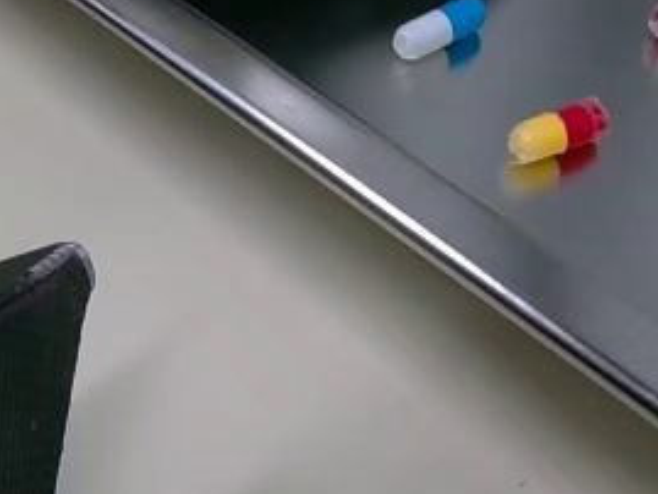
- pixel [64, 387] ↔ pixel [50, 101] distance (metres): 0.094
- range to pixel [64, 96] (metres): 0.177
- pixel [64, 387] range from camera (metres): 0.094
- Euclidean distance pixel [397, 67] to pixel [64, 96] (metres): 0.064
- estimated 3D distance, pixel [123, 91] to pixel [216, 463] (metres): 0.080
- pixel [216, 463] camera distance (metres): 0.128
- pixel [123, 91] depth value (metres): 0.178
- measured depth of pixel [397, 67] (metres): 0.189
